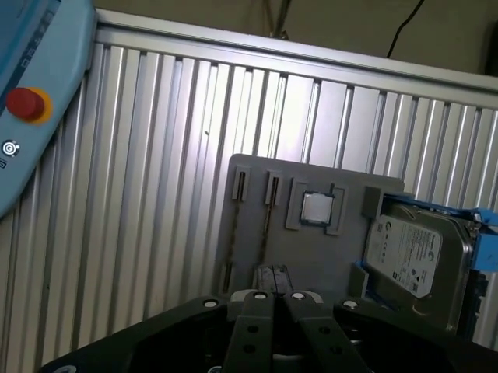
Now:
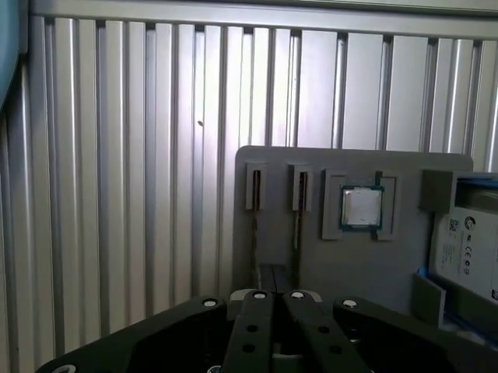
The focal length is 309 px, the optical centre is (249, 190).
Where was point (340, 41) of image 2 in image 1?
[316, 85]
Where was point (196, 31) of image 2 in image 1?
[211, 67]
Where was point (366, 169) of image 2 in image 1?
[323, 181]
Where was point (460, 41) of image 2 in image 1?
[403, 96]
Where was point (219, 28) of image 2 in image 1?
[228, 66]
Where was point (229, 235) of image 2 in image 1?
[218, 218]
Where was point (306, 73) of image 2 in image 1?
[288, 106]
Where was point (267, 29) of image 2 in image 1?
[263, 71]
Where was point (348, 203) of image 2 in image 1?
[307, 203]
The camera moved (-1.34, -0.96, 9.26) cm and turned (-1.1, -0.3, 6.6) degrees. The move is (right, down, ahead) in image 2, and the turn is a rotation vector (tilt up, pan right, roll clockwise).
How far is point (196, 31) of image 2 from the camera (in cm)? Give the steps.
Match in image 1: (211, 67)
Lens distortion: small
With the camera's turn undone = (211, 67) rotated by (1.1, 0.3, -6.6) degrees = (198, 65)
Parallax in y = 65 - 31 = 34 px
Pixels from centre = 65 - 190 = -125 px
Depth = (focal length × move down - pixels from centre × move ahead) / parallax = (309 × (-0.96) - (-125) × 9.26) / 34 = (-296.64 - (-1157.5)) / 34 = 860.86 / 34 = 25.3 cm
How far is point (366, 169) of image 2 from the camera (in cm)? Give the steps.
Match in image 1: (323, 181)
Lens distortion: small
With the camera's turn undone = (323, 181) rotated by (1.1, 0.3, -6.6) degrees = (323, 166)
Parallax in x = 323 - 366 = -43 px
Pixels from centre = 323 - 249 = 74 px
Depth = (focal length × move right - pixels from centre × move ahead) / parallax = (309 × (-1.34) - 74 × 9.26) / (-43) = (-414.06 - 685.24) / (-43) = -1099.3 / (-43) = 25.6 cm
